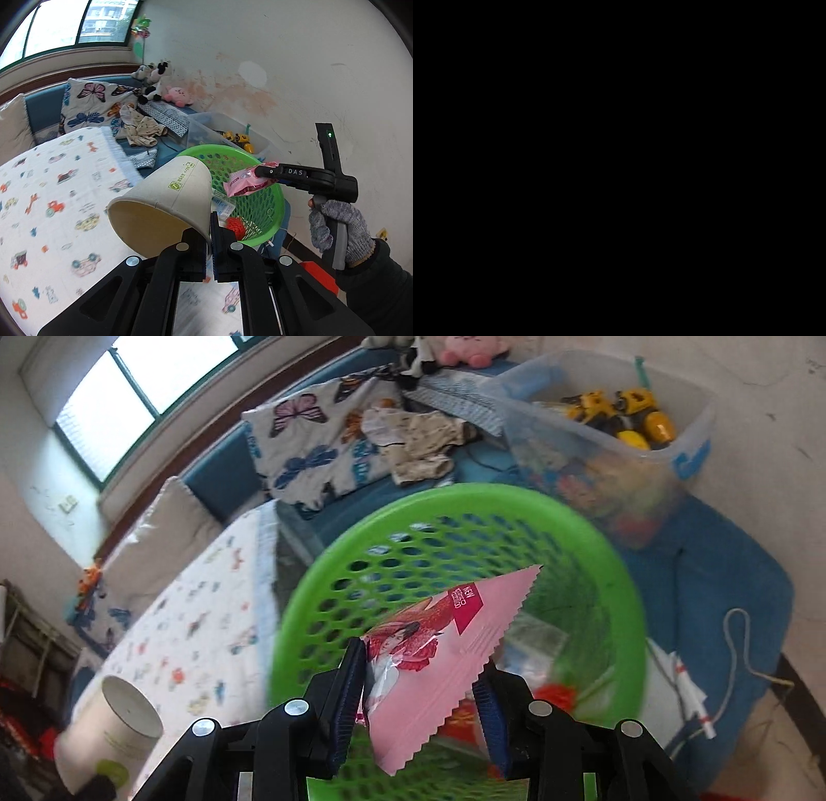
The green perforated basket located at 268,204 lies at roughly 37.0 cm from the camera.
Pixel 235,158 lies at a distance from the green perforated basket located at 268,204 of about 15.2 cm.
The distance between the lens and the beige paper cup located at 165,196 is 9.2 cm.
Seen from the camera, of pixel 339,185 and pixel 235,158 the further one is pixel 235,158.
